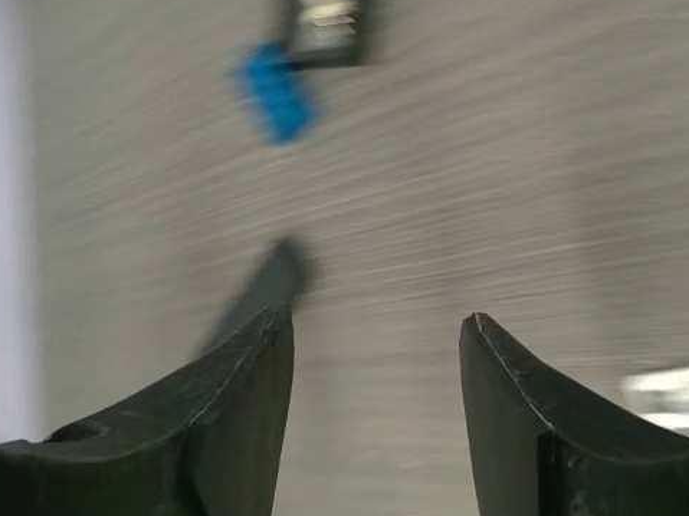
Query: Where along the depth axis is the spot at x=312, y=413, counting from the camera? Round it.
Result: around 40 cm
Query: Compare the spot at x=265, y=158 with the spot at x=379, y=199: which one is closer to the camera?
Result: the spot at x=379, y=199
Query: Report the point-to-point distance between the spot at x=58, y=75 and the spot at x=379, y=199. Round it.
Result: around 46 cm
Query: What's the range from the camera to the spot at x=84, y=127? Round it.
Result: around 62 cm
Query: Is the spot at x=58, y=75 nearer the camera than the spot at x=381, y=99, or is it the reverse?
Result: the spot at x=381, y=99
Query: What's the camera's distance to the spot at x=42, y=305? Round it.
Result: around 68 cm
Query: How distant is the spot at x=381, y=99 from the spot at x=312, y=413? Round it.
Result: around 20 cm
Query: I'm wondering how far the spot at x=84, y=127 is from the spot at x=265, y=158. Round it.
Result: around 27 cm
